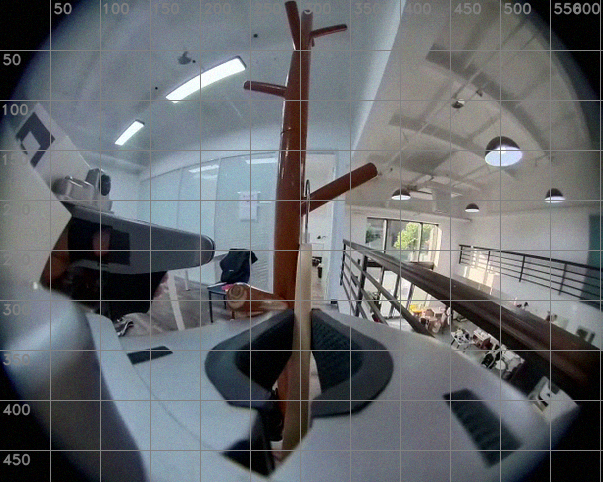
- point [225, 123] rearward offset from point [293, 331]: 2.0 m
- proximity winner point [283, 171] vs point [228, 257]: Point [283, 171]
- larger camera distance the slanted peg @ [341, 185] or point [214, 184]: Point [214, 184]
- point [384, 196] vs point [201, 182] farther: Point [384, 196]
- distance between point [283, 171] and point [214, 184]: 2.8 m
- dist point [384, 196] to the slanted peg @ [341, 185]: 5.3 m
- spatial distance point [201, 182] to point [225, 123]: 1.2 m
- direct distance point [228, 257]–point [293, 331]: 2.0 m
